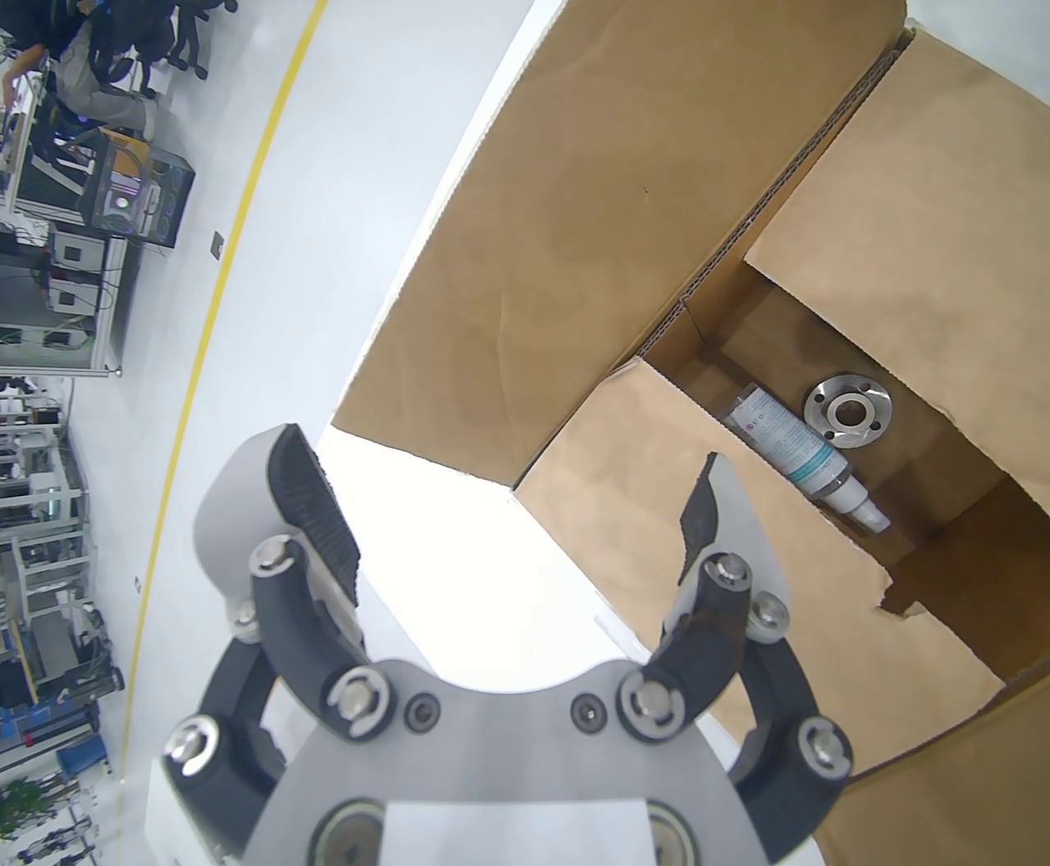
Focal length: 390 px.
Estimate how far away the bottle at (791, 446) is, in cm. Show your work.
Real size ≈ 15.2 cm
Edge pixels: (736, 398), (885, 528)
Size in pixels = √((885 − 736)² + (528 − 398)²) = 198 px
Distance from the camera = focal length × real size ÷ size in pixels = 390 × 15.2 ÷ 198 = 29.9 cm
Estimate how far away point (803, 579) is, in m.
0.18
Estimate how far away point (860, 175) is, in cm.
17.0
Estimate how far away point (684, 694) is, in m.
0.06
